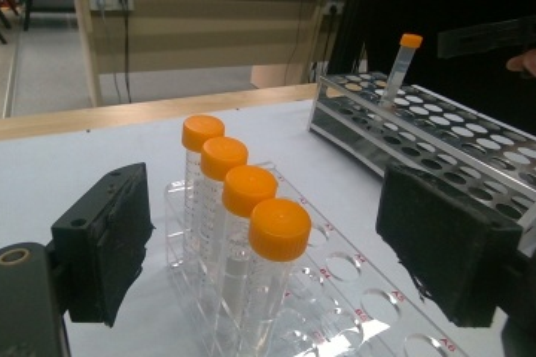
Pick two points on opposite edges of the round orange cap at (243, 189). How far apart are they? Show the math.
Real size ≈ 2.1 cm
Edges: (225, 204), (267, 171)
Size in the image = √((267 − 225)² + (204 − 171)²) = 53 px
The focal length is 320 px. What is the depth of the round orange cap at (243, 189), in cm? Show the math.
Distance = focal length × real size ÷ size in the image = 320 × 2.1 ÷ 53 = 12.7 cm
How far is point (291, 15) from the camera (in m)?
1.605
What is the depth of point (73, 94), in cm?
204.8
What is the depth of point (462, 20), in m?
1.047
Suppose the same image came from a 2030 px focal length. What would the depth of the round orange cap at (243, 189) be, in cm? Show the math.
Distance = focal length × real size ÷ size in the image = 2030 × 2.1 ÷ 53 = 80.4 cm
